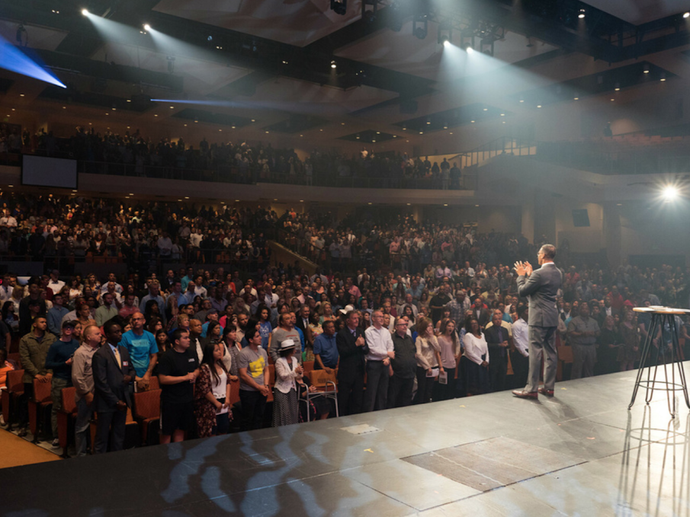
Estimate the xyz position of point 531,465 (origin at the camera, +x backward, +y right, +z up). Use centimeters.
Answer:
(-360, 118, -131)

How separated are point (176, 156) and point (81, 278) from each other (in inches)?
294

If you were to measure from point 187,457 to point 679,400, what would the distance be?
452 centimetres

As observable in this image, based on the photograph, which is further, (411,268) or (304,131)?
(304,131)

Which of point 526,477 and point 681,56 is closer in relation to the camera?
point 526,477

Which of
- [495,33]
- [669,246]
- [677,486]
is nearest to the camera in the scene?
[677,486]

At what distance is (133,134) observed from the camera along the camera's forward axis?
23568 mm

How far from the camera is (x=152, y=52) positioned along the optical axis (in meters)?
16.1

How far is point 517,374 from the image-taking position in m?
8.21

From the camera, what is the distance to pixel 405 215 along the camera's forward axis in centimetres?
2554

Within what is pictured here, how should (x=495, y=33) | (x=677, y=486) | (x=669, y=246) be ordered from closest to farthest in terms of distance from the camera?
(x=677, y=486)
(x=495, y=33)
(x=669, y=246)

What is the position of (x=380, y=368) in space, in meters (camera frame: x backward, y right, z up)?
(-6.43, 0.40, -1.25)

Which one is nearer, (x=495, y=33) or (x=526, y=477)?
(x=526, y=477)

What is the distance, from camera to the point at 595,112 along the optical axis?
70.2ft

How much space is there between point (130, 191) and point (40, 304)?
33.1 ft

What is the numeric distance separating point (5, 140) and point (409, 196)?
1370 centimetres

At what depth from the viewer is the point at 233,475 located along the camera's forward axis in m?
3.33

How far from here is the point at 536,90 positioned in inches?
764

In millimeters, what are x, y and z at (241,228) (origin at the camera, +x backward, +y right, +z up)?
(-18014, -3308, 949)

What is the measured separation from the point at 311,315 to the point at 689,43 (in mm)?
13066

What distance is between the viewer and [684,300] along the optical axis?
13394mm

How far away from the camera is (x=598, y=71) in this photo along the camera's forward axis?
58.2ft

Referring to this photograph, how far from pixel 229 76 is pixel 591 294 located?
12.6 metres
